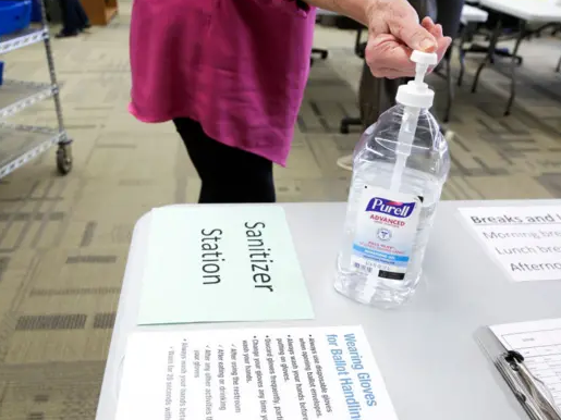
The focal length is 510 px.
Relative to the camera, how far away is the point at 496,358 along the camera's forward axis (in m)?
0.56

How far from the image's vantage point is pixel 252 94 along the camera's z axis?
3.01 feet

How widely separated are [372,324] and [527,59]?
5068mm

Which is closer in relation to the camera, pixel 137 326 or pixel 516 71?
pixel 137 326

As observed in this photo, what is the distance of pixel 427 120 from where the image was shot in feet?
2.16

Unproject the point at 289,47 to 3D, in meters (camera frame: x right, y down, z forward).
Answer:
(0.02, -0.29, 0.91)

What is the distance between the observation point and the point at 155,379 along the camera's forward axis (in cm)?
50

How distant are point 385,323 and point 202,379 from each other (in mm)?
226

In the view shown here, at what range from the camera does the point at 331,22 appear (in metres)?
3.30

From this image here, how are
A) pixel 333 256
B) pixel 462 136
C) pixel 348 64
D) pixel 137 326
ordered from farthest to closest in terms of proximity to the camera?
pixel 348 64
pixel 462 136
pixel 333 256
pixel 137 326

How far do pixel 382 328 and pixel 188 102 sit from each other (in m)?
0.57

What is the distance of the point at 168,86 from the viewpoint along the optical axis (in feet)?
3.07

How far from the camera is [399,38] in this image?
0.58 meters

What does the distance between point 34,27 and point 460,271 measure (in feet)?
7.39

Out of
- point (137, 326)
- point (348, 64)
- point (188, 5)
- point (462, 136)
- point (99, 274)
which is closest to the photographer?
point (137, 326)

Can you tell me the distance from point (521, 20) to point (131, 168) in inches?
101

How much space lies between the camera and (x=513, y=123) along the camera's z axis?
3.32 meters

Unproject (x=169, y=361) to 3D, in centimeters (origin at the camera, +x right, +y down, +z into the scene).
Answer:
(-12, 16, 52)

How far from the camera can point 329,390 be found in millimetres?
508

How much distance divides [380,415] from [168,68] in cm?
69

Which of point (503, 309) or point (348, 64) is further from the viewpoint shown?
point (348, 64)

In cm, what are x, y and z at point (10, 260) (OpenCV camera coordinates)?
(-97, 18, 181)

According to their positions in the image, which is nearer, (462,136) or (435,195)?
(435,195)
